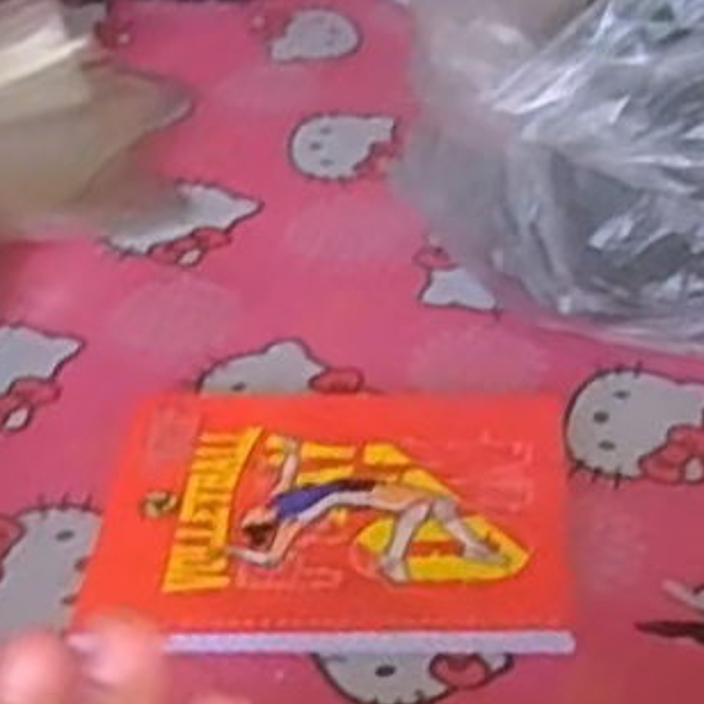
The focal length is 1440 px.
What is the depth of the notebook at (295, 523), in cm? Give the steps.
Edges: (100, 519), (569, 526)
Physical size ≈ 20.4 cm
Size in pixels = √((569 − 100)² + (526 − 519)²) = 469 px
Distance from the camera = focal length × physical size ÷ size in pixels = 1440 × 20.4 ÷ 469 = 62.6 cm
